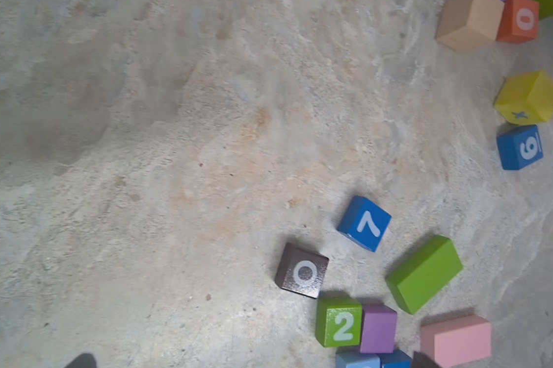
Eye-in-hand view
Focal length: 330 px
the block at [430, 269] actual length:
62 millimetres
